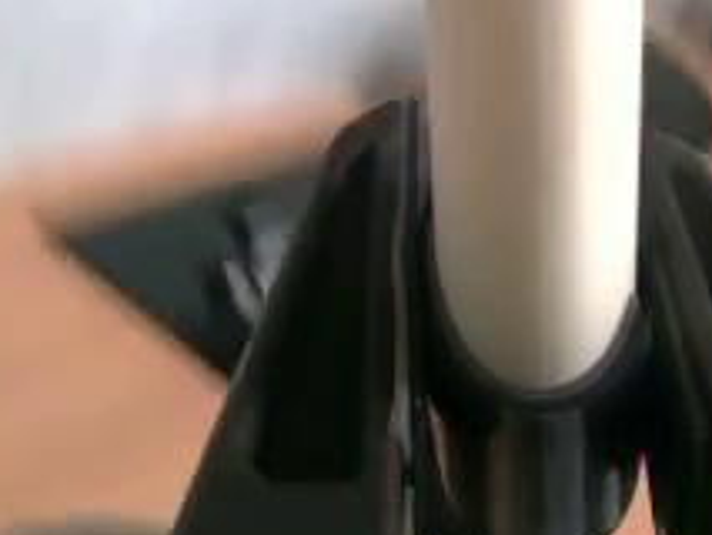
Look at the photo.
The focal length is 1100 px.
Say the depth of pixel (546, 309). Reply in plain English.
Pixel (546, 309) is at a depth of 9.1 cm.
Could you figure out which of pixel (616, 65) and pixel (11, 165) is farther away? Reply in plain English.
Of pixel (616, 65) and pixel (11, 165), the one sitting further away is pixel (11, 165).
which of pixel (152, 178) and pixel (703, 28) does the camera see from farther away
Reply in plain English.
As for pixel (152, 178) and pixel (703, 28), the farther away is pixel (703, 28).
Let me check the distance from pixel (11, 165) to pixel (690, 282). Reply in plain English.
The direct distance between pixel (11, 165) and pixel (690, 282) works out to 77.6 cm.
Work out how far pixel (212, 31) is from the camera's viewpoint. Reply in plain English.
The distance between the lens and pixel (212, 31) is 90.3 cm.
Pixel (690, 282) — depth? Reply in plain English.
From where the picture was taken, pixel (690, 282) is about 9.6 cm away.
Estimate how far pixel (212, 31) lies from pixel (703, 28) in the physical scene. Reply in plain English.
The Euclidean distance from pixel (703, 28) to pixel (212, 31) measures 115.3 cm.
